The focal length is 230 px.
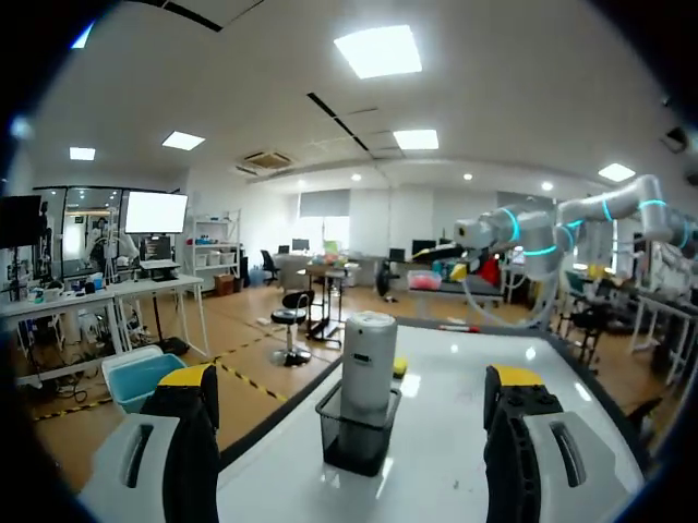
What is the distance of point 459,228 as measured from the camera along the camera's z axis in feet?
1.724

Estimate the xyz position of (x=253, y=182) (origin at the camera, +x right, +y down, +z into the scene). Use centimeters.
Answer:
(-237.6, -205.5, 481.3)

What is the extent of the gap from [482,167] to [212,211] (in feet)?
17.566

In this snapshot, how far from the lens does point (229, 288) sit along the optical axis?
4.070 m

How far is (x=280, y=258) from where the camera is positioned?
5.146 metres

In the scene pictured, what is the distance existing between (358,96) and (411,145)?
1.410 meters

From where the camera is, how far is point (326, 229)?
209.19 inches

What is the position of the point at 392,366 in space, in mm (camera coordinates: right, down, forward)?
(36, 93, 205)

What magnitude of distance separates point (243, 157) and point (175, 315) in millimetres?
2960

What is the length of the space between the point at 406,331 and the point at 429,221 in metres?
4.381

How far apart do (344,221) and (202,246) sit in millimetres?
3106

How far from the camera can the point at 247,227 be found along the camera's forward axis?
4.944m

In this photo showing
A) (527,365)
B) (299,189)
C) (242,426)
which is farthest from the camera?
(299,189)

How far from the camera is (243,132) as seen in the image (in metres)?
2.594

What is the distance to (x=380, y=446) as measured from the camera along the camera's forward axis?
0.609 ft

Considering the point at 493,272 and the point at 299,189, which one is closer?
the point at 493,272

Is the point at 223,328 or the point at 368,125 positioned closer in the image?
the point at 223,328

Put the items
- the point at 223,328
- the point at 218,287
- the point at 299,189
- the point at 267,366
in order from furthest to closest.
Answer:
the point at 299,189, the point at 218,287, the point at 223,328, the point at 267,366

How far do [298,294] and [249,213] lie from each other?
4.120 metres

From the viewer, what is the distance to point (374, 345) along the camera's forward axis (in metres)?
0.189

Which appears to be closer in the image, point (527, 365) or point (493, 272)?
point (527, 365)

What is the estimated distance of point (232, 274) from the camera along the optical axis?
4549 millimetres

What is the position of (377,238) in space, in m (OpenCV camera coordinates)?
(0.511, -0.684, 4.982)
